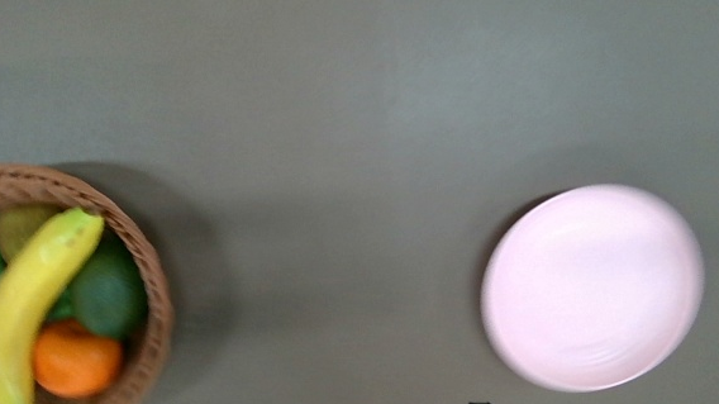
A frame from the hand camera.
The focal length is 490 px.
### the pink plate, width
21.0 cm

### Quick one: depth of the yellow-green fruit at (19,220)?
41.4 cm

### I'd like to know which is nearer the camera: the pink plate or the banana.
The banana

